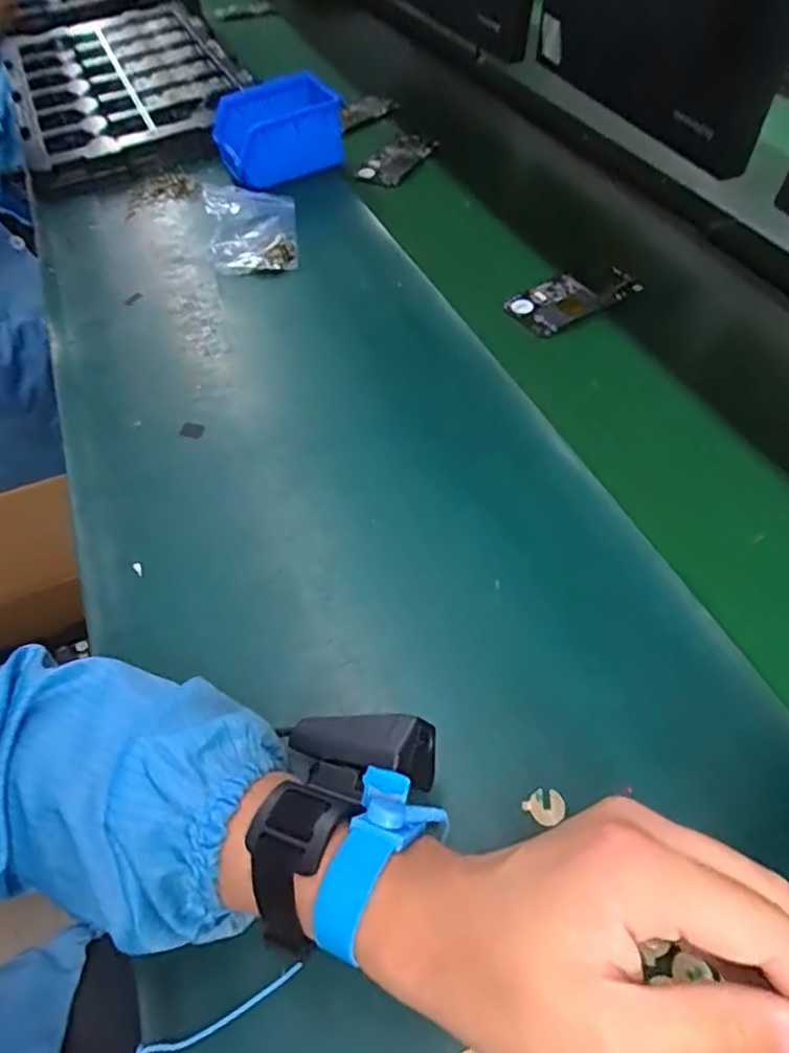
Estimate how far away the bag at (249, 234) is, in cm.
68.0
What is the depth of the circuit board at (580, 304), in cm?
59.7
